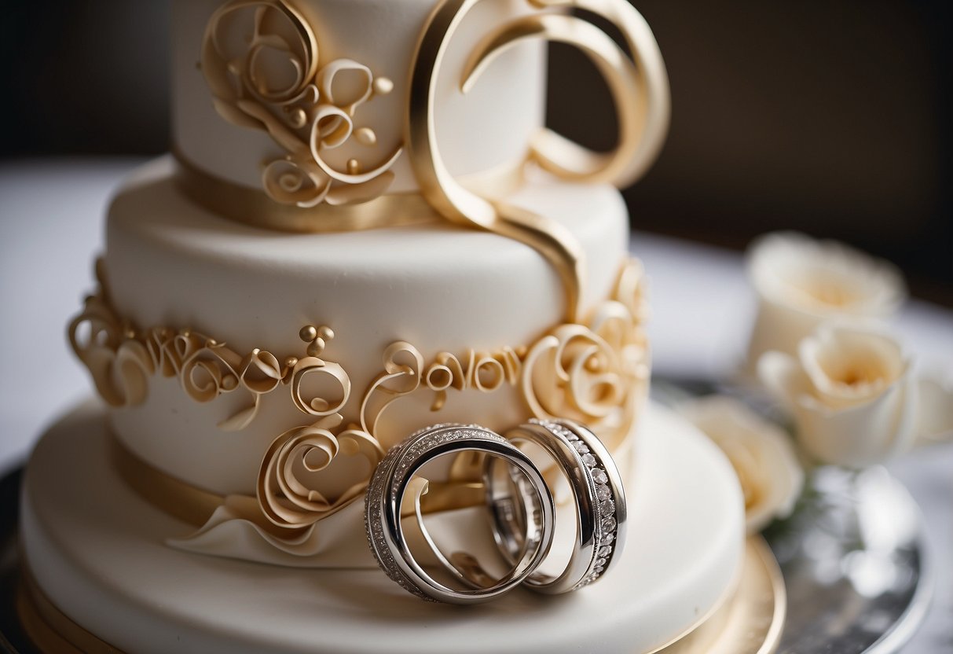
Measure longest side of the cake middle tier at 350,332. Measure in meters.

roughly 0.083 m

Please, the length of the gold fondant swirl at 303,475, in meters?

roughly 0.019 m

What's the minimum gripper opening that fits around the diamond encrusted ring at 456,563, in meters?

roughly 0.025 m

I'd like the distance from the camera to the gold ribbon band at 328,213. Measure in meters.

roughly 0.234 m

